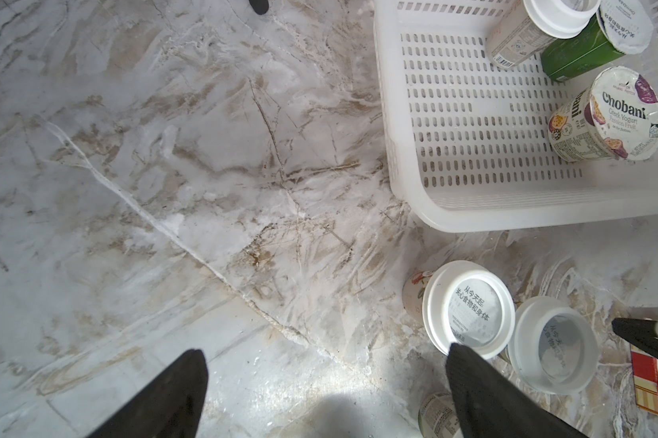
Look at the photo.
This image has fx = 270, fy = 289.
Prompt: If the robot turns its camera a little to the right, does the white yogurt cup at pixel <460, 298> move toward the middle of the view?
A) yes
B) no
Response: A)

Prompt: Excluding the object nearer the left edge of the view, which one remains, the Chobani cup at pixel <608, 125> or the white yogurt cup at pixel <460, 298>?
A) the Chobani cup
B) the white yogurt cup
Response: A)

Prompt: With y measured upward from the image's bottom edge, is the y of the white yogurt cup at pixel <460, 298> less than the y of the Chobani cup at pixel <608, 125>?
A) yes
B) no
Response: A)

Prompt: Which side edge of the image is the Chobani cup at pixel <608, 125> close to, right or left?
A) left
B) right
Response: B)

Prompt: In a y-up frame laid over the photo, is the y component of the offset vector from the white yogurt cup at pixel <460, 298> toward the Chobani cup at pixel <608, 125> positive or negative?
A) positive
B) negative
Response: A)

